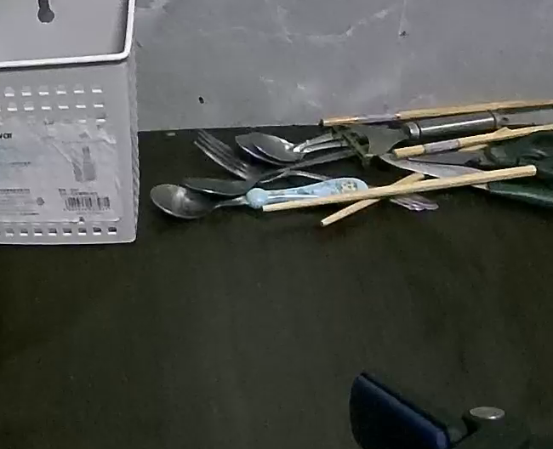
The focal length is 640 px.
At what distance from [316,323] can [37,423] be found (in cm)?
17.8

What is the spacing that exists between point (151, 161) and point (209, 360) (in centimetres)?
19.0

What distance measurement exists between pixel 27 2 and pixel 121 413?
270mm

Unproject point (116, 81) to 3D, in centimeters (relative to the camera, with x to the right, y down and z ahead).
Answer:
(-8.8, -8.1, 34.0)

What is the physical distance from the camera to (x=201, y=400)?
34.5 centimetres

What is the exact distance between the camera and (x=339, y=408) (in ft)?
1.149

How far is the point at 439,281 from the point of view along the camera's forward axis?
42.7 cm

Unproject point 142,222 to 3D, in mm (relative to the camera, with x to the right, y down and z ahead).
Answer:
(-94, -1, 440)

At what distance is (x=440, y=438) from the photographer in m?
0.102

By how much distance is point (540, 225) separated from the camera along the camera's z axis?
0.484 metres

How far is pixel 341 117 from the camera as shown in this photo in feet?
1.871

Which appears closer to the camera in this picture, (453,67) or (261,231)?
(261,231)

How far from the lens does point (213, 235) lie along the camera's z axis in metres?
0.437

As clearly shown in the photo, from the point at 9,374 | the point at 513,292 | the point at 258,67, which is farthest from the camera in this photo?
the point at 258,67

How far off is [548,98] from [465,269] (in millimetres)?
278

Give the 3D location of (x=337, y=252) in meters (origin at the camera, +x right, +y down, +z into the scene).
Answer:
(0.042, 0.019, 0.437)

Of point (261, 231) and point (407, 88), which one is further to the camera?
point (407, 88)

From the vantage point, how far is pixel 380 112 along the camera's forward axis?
58.2 centimetres

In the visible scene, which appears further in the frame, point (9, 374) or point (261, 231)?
point (261, 231)

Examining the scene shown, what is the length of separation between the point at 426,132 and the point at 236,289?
0.785ft

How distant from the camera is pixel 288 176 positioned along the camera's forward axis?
49.0 cm

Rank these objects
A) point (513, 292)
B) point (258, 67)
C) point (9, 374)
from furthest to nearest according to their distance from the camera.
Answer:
1. point (258, 67)
2. point (513, 292)
3. point (9, 374)

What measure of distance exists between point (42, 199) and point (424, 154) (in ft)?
1.016
